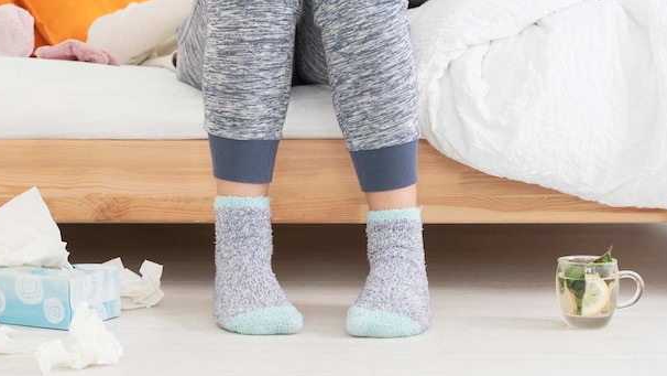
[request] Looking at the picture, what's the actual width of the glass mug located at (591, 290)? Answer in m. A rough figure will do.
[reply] 0.1 m.
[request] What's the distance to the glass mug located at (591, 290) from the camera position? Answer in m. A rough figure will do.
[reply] 1.8 m.
